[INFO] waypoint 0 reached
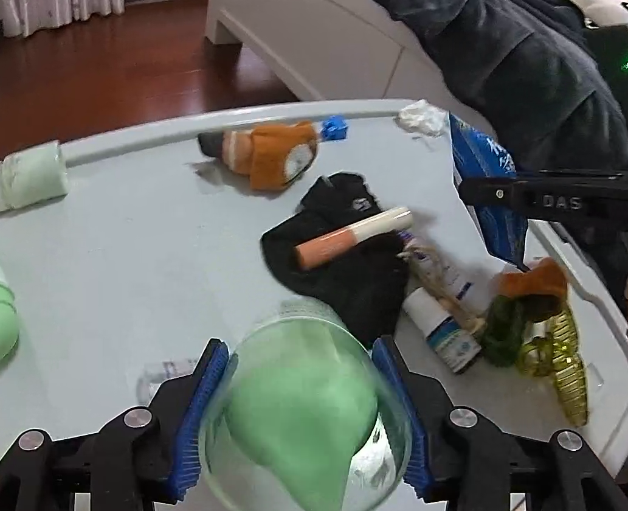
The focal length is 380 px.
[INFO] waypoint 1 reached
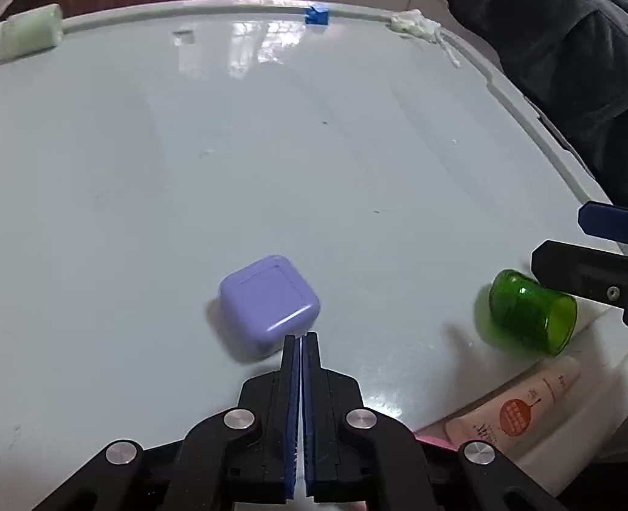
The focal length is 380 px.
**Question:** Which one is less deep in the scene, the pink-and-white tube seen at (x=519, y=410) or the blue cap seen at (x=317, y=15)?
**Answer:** The pink-and-white tube

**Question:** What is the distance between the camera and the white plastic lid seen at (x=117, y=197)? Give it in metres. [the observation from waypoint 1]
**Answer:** Approx. 0.163 metres

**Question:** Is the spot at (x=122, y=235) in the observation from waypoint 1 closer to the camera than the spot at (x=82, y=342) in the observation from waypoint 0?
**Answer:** Yep

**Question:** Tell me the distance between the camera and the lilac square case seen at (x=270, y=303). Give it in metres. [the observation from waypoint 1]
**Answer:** Approx. 0.132 metres

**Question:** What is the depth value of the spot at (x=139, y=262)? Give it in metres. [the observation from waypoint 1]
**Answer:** Approx. 0.148 metres

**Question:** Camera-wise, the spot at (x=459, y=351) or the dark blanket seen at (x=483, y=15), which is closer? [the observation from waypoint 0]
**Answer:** The spot at (x=459, y=351)

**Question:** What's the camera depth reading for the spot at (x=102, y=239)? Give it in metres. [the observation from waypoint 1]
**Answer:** Approx. 0.149 metres

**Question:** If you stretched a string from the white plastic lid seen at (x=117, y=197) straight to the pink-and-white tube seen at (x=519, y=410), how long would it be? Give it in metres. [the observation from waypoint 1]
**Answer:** Approx. 0.211 metres

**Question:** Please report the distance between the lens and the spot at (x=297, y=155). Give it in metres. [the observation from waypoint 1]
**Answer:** Approx. 0.203 metres

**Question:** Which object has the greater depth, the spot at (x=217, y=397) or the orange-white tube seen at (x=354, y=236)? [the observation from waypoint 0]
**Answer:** The orange-white tube seen at (x=354, y=236)

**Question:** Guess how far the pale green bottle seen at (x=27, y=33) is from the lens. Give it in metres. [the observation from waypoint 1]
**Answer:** Approx. 0.192 metres

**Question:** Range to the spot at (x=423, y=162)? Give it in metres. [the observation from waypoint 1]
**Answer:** Approx. 0.227 metres

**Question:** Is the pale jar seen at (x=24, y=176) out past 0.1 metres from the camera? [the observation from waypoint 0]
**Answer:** Yep

